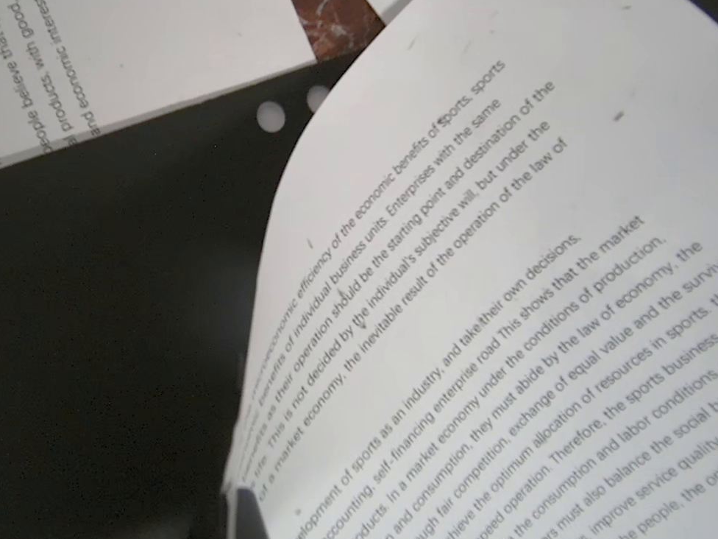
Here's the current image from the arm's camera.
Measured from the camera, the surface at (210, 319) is 12 centimetres away.
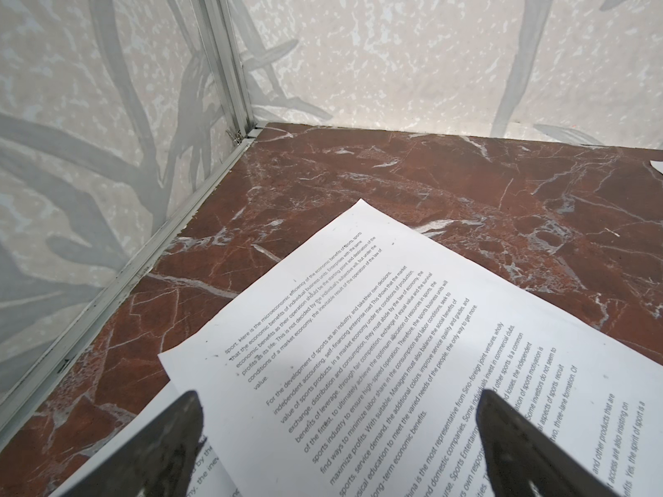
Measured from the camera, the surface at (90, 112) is 26 centimetres away.
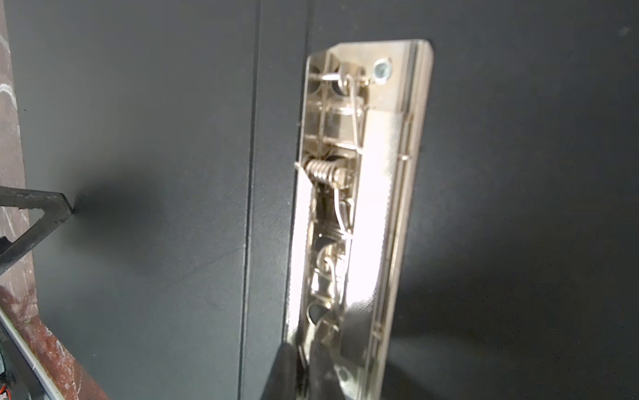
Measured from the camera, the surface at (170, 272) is 14 centimetres away.
